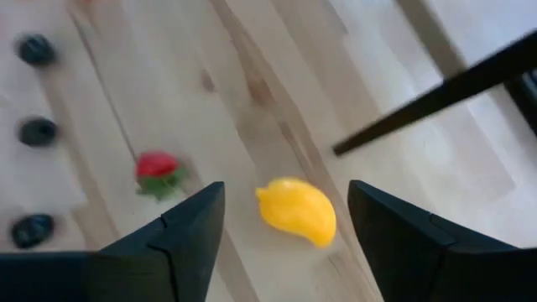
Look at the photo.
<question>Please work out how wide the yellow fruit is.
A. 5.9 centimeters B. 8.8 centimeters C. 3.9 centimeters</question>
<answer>C</answer>
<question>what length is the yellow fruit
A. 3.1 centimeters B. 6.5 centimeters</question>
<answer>B</answer>
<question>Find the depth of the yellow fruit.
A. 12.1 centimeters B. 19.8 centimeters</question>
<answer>B</answer>
